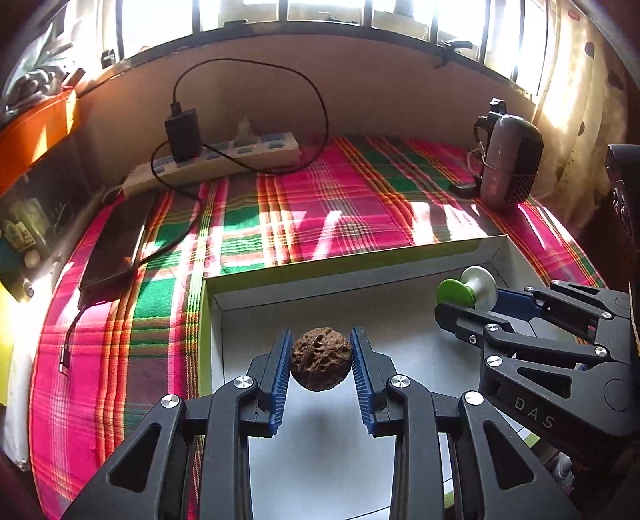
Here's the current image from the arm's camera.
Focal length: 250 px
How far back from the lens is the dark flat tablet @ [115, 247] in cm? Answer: 18.0
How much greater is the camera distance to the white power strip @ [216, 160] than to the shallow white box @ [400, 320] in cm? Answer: 11.3
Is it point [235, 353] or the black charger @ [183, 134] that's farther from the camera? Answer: black charger @ [183, 134]
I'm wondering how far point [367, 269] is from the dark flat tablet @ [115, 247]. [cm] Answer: 23.3
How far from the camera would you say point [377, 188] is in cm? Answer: 27.2
